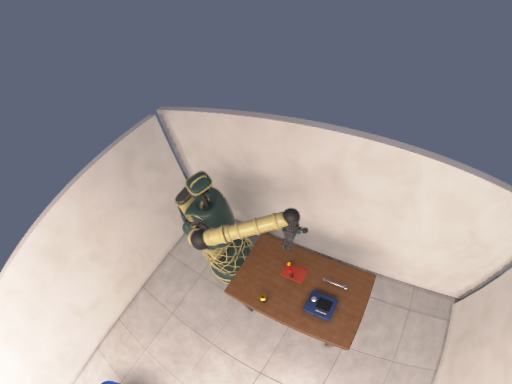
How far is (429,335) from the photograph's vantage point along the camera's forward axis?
1351 millimetres

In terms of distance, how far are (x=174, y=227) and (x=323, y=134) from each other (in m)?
2.214

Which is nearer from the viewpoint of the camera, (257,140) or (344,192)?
(344,192)

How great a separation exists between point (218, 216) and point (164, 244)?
1.475 m

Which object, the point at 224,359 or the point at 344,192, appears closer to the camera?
the point at 344,192

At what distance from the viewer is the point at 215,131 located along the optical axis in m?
1.805

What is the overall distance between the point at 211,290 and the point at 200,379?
3.466 ft

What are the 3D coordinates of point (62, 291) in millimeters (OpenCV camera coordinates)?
(-1952, 1004, 1336)

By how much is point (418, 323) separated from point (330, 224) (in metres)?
1.576

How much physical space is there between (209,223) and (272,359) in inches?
58.77

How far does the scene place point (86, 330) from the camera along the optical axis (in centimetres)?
158.5

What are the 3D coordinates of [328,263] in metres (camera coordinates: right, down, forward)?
(0.547, 0.540, 1.479)

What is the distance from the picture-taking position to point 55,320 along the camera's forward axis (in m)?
1.224

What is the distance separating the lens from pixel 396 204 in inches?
51.17

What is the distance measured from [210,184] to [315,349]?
6.007 ft

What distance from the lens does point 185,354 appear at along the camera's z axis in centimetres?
171.8

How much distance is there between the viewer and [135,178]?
1953 mm

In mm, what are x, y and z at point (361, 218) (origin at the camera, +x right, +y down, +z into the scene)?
(872, 219, 1600)

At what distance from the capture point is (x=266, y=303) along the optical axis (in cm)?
135.2

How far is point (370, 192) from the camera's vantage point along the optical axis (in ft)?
4.502

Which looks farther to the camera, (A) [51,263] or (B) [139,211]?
(B) [139,211]
